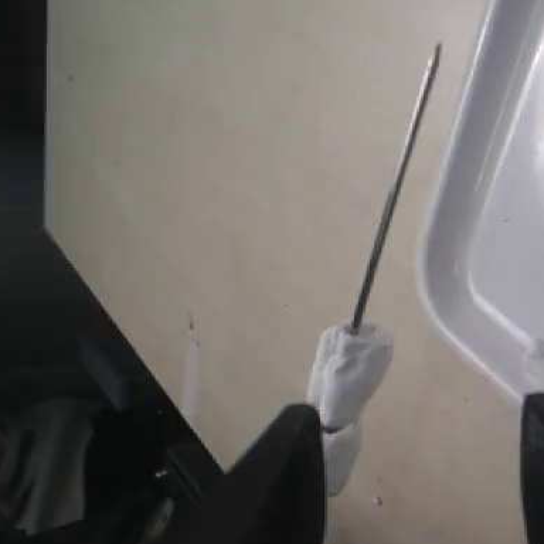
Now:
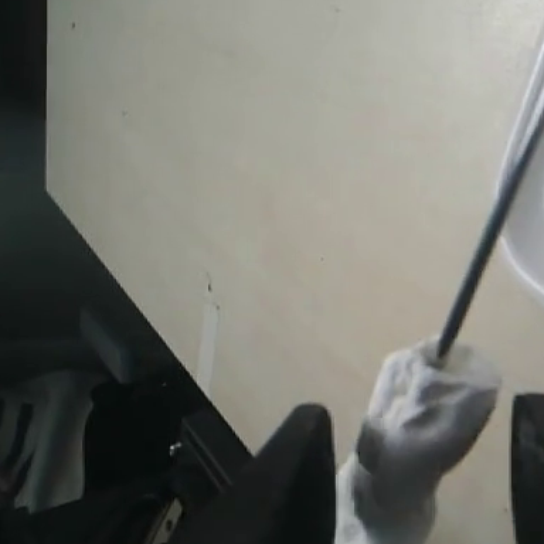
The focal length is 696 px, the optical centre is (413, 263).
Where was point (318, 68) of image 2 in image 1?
[280, 139]
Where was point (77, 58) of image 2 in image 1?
[73, 110]
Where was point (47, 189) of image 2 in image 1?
[45, 227]
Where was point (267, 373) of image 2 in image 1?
[242, 406]
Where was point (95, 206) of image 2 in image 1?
[90, 247]
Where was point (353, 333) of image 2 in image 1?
[313, 373]
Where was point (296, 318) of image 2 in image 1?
[266, 357]
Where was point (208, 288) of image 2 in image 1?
[191, 327]
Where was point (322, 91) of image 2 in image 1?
[284, 159]
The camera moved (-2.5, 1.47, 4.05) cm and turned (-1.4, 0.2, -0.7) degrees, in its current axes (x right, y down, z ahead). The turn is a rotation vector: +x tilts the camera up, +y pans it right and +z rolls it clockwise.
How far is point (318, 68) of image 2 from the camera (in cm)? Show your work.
In image 1: (280, 139)
Lens distortion: small
Corrected for the turn = (280, 139) rotated by (1.4, -0.2, 0.7) degrees = (278, 120)
Parallax in y = 120 - 68 = 52 px
Pixels from centre = 120 - 263 = -143 px
Depth = (focal length * move down - pixels from centre * move ahead) / parallax = (696 * 1.47 - (-143) * 4.05) / 52 = (1023.12 - (-579.15)) / 52 = 1602.27 / 52 = 30.8 cm
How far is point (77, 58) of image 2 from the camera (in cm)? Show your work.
In image 1: (73, 110)
Lens distortion: small
Corrected for the turn = (73, 110) rotated by (1.4, -0.2, 0.7) degrees = (70, 88)
Parallax in y = 88 - 58 = 30 px
Pixels from centre = 88 - 263 = -175 px
Depth = (focal length * move down - pixels from centre * move ahead) / parallax = (696 * 1.47 - (-175) * 4.05) / 30 = (1023.12 - (-708.75)) / 30 = 1731.87 / 30 = 57.7 cm
